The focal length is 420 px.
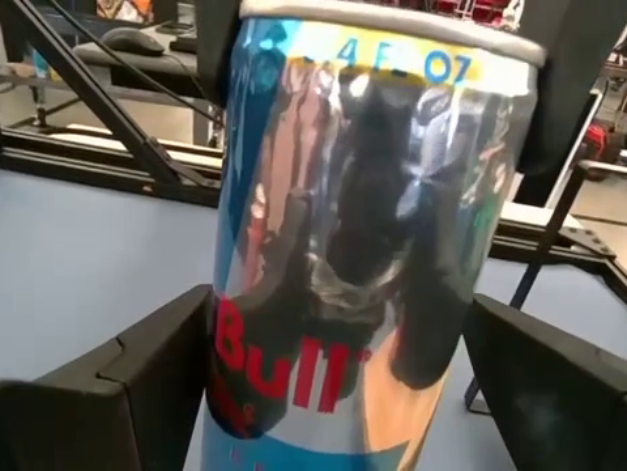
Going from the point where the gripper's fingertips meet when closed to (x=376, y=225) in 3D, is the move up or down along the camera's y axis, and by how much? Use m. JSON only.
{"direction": "up", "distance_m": 0.021}

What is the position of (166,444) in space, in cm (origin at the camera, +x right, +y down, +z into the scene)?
(-2.6, 3.6, 7.3)

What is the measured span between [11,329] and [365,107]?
0.324 meters

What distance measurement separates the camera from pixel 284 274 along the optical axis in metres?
0.070

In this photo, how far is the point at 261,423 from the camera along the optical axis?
8.0cm

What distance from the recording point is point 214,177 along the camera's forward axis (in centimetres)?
51.6

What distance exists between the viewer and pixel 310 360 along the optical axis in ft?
0.241

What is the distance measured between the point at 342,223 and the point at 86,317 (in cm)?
30.4

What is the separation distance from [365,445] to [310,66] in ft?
0.221

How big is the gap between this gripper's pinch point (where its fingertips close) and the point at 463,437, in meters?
0.215

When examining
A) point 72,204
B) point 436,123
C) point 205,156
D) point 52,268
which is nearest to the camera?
point 436,123

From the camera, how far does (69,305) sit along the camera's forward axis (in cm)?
31.7

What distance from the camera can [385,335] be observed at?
72 millimetres

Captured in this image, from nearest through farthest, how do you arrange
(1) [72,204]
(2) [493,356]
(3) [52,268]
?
(2) [493,356]
(3) [52,268]
(1) [72,204]

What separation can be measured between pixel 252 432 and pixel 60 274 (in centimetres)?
33.0

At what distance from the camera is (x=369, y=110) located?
60 millimetres

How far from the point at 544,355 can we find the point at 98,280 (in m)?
0.349

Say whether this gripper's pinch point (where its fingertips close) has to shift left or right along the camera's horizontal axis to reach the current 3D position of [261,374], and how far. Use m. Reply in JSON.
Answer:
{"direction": "left", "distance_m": 0.020}

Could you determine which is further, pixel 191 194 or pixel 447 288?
pixel 191 194

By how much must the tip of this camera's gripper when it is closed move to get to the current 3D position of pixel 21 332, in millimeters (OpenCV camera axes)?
(-211, 48, 178)

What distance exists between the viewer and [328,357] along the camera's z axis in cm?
7.3

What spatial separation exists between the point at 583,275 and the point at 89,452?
0.523m

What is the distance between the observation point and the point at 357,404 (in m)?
0.076

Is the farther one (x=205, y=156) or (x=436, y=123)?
(x=205, y=156)

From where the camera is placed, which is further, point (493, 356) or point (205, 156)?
point (205, 156)

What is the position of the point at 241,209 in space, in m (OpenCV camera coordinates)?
(-0.012, -0.004, 0.072)

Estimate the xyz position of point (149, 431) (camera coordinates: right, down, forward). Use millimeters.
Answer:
(-26, 31, 66)
